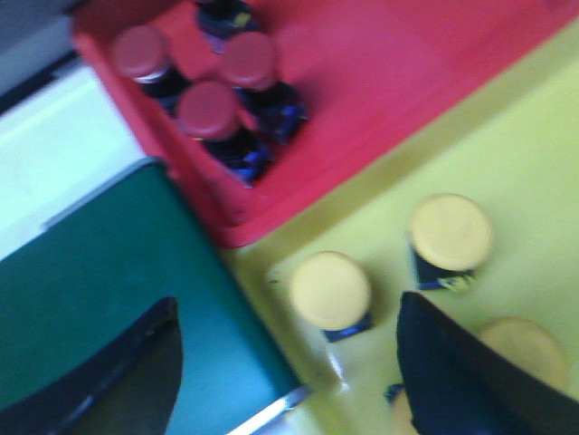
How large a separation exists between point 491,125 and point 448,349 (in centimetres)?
25.9

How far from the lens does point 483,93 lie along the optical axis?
28.8cm

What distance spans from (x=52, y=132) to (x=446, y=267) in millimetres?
329

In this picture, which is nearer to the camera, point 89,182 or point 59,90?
point 89,182

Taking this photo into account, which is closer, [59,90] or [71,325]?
[71,325]

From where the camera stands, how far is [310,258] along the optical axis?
22.1cm

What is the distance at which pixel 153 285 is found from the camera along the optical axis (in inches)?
9.45

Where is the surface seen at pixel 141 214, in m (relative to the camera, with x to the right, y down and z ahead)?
(-0.083, 0.004, 0.255)

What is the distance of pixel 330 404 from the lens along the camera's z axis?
0.266 meters

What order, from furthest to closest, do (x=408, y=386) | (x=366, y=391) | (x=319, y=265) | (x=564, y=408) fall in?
(x=366, y=391)
(x=319, y=265)
(x=408, y=386)
(x=564, y=408)

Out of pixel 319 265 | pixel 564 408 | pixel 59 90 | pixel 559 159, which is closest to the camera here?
pixel 564 408

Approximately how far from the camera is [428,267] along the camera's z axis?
0.254 metres

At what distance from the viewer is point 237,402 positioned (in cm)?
21.3

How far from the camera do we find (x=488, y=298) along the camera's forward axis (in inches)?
10.69

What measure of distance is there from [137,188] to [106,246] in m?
0.036

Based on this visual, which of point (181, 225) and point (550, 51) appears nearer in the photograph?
point (181, 225)

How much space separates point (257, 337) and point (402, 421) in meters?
0.077

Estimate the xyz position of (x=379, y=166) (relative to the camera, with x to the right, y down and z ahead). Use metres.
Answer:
(0.060, -0.026, 0.285)

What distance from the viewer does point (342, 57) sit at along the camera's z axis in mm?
345

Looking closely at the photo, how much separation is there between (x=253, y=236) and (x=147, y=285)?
7.0 centimetres

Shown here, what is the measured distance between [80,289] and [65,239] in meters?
0.032

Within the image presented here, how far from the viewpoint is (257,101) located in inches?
11.34

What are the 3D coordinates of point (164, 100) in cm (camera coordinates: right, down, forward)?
(-8.6, -7.5, 31.4)
